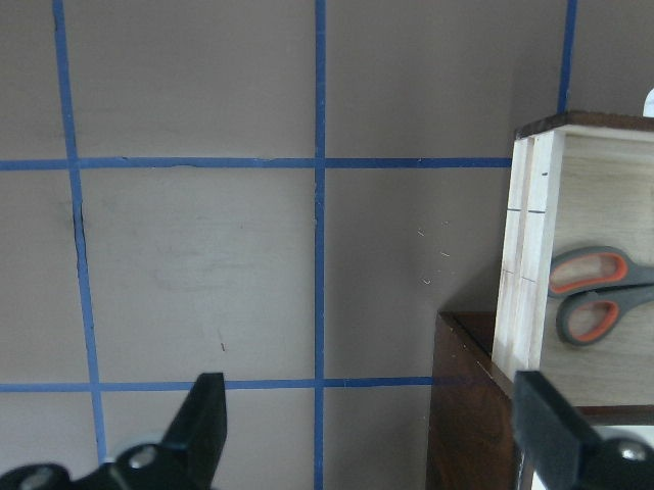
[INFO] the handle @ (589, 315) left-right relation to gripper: right
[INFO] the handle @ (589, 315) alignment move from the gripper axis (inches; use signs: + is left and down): -8, 1
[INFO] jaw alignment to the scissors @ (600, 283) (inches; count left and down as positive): -8, 0
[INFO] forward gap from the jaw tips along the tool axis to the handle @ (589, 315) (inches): 9
